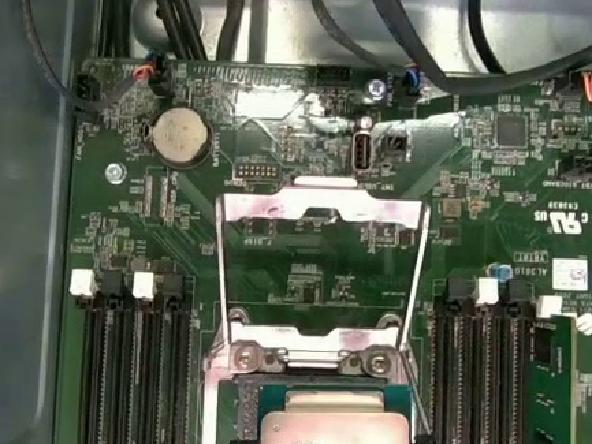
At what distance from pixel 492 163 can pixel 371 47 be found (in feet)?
0.222

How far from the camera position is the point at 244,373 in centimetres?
18.9

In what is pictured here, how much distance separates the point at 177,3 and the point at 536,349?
0.187 metres

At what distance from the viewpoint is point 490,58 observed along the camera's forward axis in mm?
210

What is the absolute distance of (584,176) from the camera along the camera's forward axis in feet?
0.652

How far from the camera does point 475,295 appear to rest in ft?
0.602

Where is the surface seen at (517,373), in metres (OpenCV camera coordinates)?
(0.079, 0.054, 0.189)

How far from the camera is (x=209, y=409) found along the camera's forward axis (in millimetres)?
189

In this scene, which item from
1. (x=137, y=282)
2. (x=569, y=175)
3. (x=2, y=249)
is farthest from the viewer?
(x=569, y=175)

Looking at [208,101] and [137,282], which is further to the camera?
[208,101]

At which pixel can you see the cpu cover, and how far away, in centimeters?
(327,200), 15.4 centimeters

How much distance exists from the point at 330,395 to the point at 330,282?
0.049 metres

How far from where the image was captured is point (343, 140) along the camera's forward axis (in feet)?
0.664

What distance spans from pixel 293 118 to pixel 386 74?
3.9 cm

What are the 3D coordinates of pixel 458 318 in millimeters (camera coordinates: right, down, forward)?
(58, 35, 192)

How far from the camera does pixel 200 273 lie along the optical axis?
7.73 inches

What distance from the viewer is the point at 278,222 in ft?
0.652
